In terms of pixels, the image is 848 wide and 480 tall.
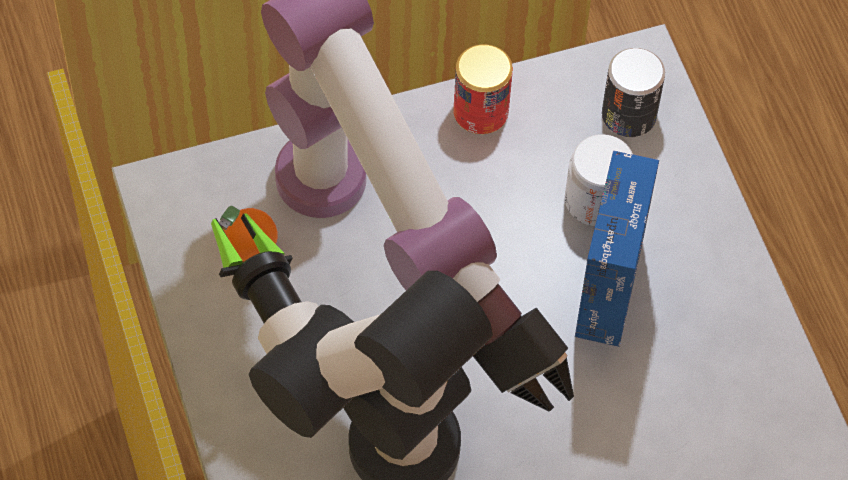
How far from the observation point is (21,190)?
3.90 metres

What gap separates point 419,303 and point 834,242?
1.47 m

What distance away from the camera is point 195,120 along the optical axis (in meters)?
3.54

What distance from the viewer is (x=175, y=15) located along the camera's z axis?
329.5 centimetres

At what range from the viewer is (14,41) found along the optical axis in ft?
13.28

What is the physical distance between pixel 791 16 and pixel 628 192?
1351 mm

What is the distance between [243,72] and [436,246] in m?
0.84

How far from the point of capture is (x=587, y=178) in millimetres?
2984

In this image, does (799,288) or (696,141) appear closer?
(696,141)

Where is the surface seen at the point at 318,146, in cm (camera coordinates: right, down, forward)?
(-13.2, -11.7, 295.7)

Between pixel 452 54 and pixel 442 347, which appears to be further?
pixel 452 54

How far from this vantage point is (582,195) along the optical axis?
300.9cm

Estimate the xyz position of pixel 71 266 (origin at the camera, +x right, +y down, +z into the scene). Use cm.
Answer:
(-57.2, 4.3, 382.9)

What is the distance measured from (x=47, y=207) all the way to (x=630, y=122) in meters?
1.19

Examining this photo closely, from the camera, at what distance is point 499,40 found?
3.61m

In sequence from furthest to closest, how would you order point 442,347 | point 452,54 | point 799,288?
point 799,288 > point 452,54 > point 442,347

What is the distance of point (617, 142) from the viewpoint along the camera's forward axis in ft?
9.88

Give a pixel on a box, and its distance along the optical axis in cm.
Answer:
(616, 248), 281.9 cm
